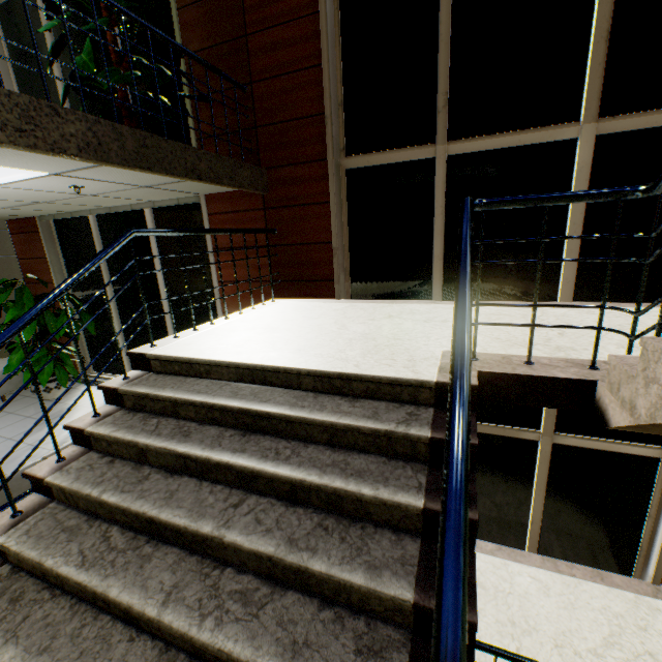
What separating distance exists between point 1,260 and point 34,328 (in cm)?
268

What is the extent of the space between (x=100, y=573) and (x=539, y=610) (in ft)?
15.4

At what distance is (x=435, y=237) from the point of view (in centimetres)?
402

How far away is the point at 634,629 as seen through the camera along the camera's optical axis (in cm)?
364

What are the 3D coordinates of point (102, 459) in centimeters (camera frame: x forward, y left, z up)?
(222, 153, -86)

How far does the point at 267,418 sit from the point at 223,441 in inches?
11.7

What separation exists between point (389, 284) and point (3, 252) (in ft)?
25.4

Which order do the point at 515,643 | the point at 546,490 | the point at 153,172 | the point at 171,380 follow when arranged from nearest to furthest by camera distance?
the point at 171,380 → the point at 153,172 → the point at 515,643 → the point at 546,490

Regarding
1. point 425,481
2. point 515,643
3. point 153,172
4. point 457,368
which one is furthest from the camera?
point 515,643

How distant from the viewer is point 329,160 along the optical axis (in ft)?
13.4

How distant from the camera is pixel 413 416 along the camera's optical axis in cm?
187

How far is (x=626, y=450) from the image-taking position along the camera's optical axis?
395cm

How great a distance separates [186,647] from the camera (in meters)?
1.43

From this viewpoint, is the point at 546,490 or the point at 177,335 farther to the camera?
the point at 546,490

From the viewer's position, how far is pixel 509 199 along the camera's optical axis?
184 cm

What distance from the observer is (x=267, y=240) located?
4.47 meters

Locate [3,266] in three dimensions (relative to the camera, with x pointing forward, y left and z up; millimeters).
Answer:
(6664, 6591, 1302)

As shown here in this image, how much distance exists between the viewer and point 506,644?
11.7ft

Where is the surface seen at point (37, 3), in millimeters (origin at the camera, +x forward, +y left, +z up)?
(5148, 4561, 5092)

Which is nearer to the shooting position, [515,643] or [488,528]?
[515,643]

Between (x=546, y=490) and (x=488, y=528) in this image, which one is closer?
(x=546, y=490)

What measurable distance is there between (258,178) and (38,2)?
4.85 m

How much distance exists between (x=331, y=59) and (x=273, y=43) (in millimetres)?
767
